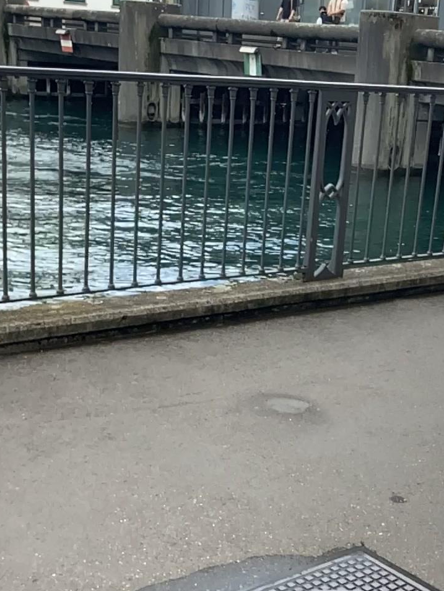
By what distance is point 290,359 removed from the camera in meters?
4.26

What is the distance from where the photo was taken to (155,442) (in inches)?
131

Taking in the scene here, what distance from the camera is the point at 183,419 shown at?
3.53m

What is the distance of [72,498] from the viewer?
2894 mm

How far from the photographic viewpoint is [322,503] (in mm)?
2957

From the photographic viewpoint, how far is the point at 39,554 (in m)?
2.58

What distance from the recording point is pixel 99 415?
3.53 metres
